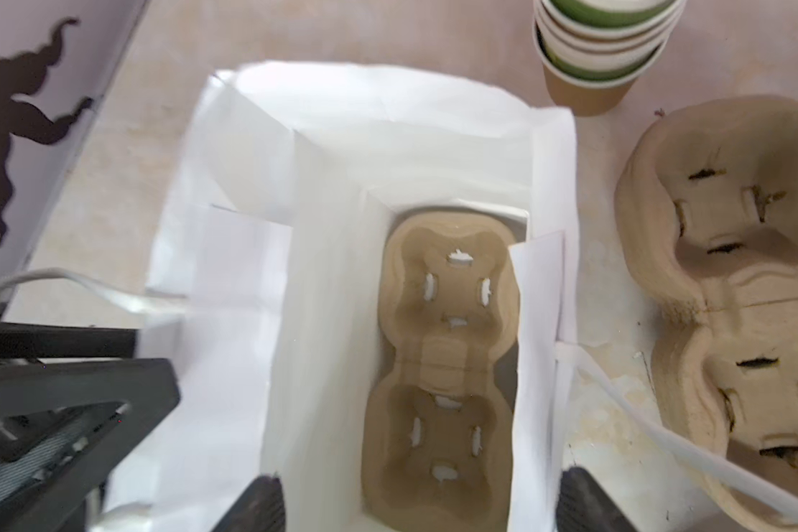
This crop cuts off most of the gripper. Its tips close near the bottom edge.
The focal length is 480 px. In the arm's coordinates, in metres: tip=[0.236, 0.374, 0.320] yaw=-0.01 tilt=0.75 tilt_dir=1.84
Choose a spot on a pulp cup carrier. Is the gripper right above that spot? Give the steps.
Pulp cup carrier: at (442, 380)
Spot straight below the gripper: (512, 387)
Gap right in the image ≈ -0.054 m
Gap up in the image ≈ 0.005 m
Image right, in the arm's axes = (cos(yaw), sin(yaw)) = (cos(-0.01), sin(-0.01)) = (1.000, -0.010)
Image up, in the arm's axes = (-sin(yaw), cos(yaw)) = (0.010, 1.000)
Move = gap right × image right + gap up × image up = -0.054 × (1.000, -0.010) + 0.005 × (0.010, 1.000) = (-0.054, 0.006) m
Goal = tip + move = (0.236, 0.374) + (-0.054, 0.006) = (0.182, 0.380) m
Length of the move = √((-0.054)² + 0.006²) = 0.054 m
Lined up (within 0.02 m)? 0.054 ≥ 0.02, so no
